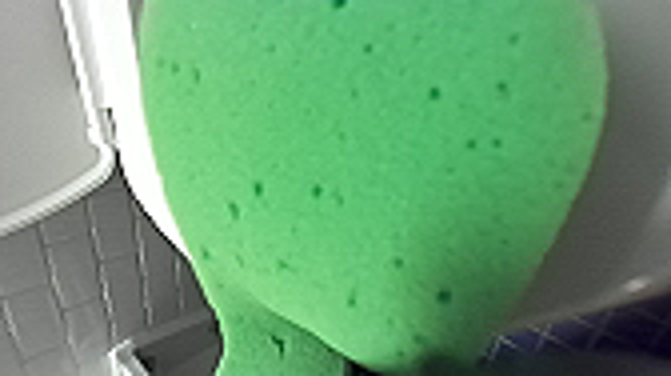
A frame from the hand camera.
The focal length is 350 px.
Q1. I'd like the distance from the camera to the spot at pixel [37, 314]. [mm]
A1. 675 mm from the camera.

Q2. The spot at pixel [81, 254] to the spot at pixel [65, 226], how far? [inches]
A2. Straight line: 2.9 in.

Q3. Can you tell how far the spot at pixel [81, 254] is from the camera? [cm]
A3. Estimated at 69.3 cm.

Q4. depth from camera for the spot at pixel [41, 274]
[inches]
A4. Close to 25.7 in.

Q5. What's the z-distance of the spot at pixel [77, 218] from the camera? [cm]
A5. 66.2 cm, roughly.

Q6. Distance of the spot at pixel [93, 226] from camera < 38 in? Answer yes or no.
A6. Yes

